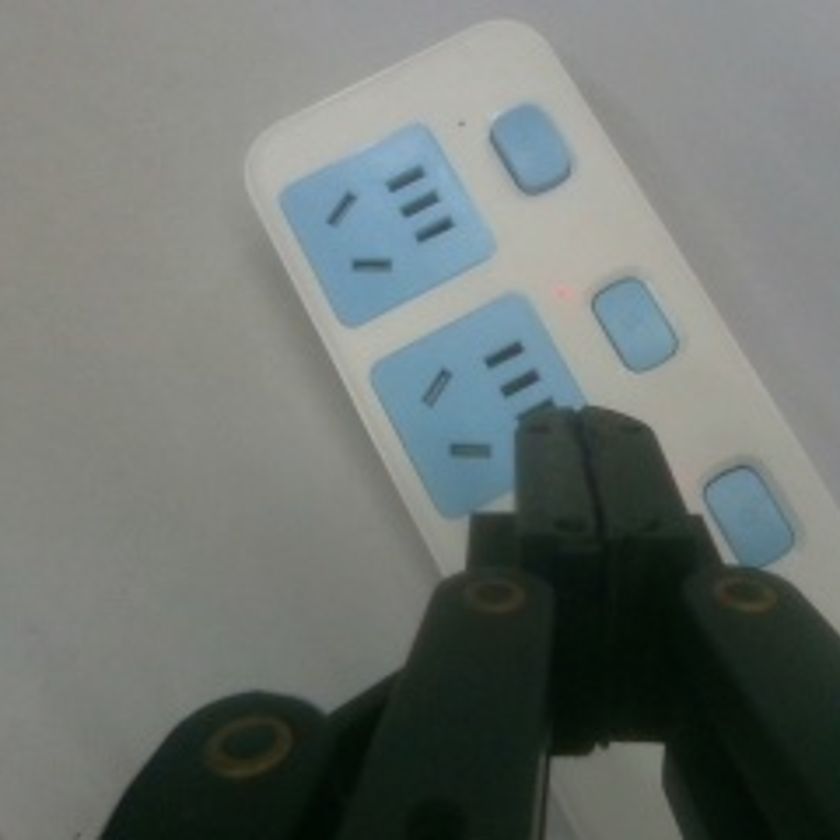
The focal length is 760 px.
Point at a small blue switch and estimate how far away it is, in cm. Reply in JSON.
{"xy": [530, 145], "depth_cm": 15.5}
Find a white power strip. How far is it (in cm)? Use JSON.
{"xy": [498, 288], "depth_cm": 15.0}
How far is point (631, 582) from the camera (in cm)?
8.0
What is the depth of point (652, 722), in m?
0.081
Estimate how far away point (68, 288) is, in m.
0.184
